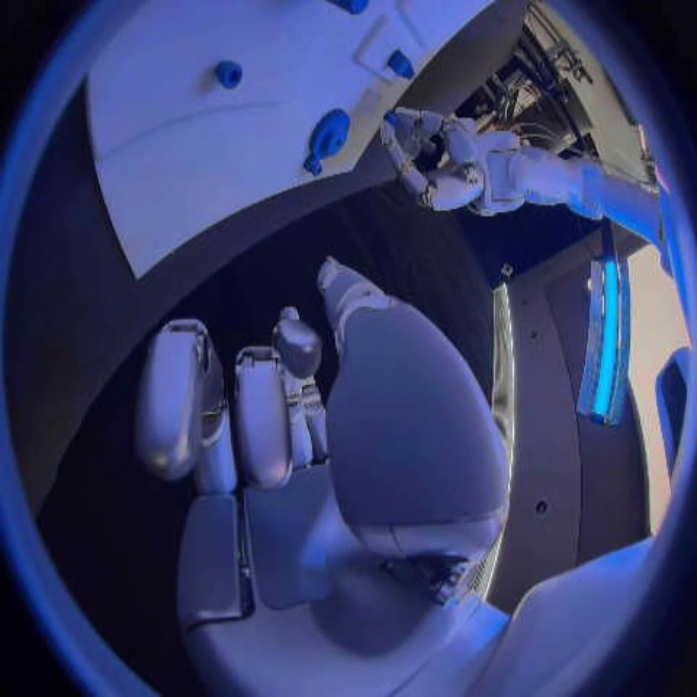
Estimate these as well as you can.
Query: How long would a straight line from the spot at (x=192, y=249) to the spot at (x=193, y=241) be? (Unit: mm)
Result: about 9 millimeters
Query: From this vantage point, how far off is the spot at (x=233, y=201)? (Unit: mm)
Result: about 168 millimeters
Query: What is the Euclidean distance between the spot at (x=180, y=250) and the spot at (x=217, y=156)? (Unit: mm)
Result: about 90 millimeters
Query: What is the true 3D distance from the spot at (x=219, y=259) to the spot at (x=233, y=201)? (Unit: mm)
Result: about 88 millimeters
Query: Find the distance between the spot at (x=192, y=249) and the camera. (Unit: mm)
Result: about 168 millimeters
